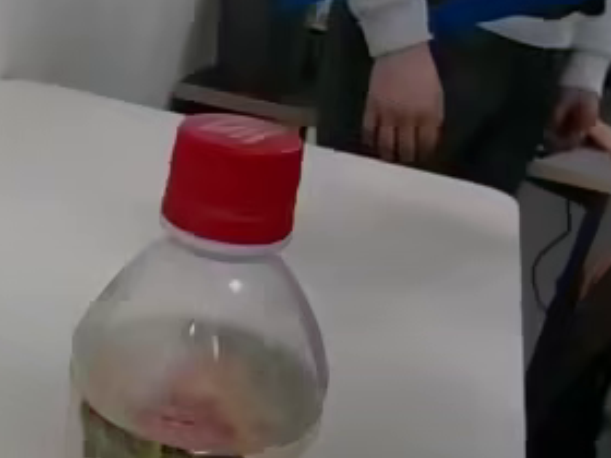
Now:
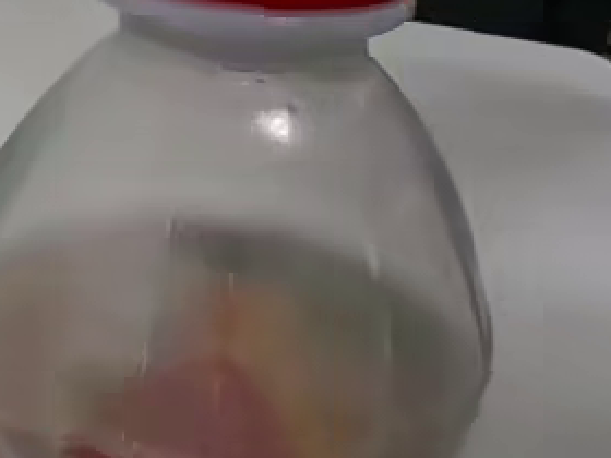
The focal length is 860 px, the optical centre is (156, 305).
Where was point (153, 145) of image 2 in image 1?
[183, 289]
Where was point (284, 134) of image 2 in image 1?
[236, 288]
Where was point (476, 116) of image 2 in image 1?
[403, 240]
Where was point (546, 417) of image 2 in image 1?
out of view
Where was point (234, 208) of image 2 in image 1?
[215, 316]
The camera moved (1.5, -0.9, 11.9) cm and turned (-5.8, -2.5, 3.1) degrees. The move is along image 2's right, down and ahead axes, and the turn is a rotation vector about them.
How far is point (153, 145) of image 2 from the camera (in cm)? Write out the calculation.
Match in image 1: (183, 289)
Lens distortion: small
Without the rotation = (183, 289) rotated by (5.8, 2.5, -3.1) degrees = (218, 199)
Disparity in x = 218 - 153 = 65 px
Pixels from centre = 218 - 156 = 62 px
Depth = (focal length · move right - pixels from centre · move ahead) / disparity = (860 · 1.5 - 62 · 11.9) / 65 = (1290 - 737.8) / 65 = 552.2 / 65 = 8.5 cm
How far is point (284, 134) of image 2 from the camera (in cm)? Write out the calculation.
Match in image 1: (236, 288)
Lens distortion: small
Without the rotation = (236, 288) rotated by (5.8, 2.5, -3.1) degrees = (271, 195)
Disparity in y = 195 - 134 = 61 px
Pixels from centre = 195 - 305 = -110 px
Depth = (focal length · move down - pixels from centre · move ahead) / disparity = (860 · (-0.9) - (-110) · 11.9) / 61 = (-774 - (-1309)) / 61 = 535 / 61 = 8.8 cm
